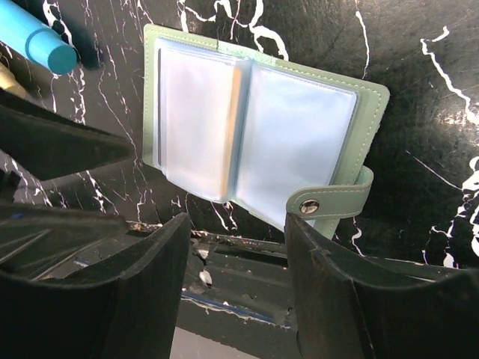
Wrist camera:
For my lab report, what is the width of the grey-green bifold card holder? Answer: roughly 3.9 inches
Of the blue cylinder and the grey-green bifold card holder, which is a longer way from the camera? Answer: The blue cylinder.
